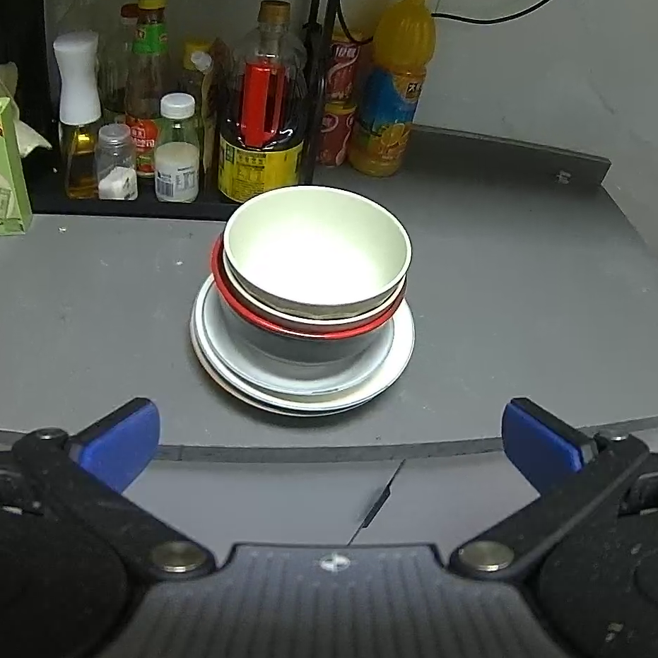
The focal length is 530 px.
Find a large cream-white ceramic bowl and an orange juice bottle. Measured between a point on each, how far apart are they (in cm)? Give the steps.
Large cream-white ceramic bowl: pixel (312, 250), depth ≈ 45.6 cm
Orange juice bottle: pixel (406, 30), depth ≈ 59.7 cm
Offset in the image plane ≈ 29.9 cm
Depth offset = 59.7 − 45.6 = 14.1 cm
Total distance = √(offset in the image plane² + depth offset²) = √(29.9² + 14.1²) = 33.1 cm
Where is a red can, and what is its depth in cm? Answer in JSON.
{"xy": [343, 90], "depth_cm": 66.6}
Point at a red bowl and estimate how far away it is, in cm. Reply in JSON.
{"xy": [225, 288], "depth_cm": 40.0}
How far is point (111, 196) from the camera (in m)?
0.575
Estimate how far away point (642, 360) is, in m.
0.562
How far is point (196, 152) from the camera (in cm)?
58.4
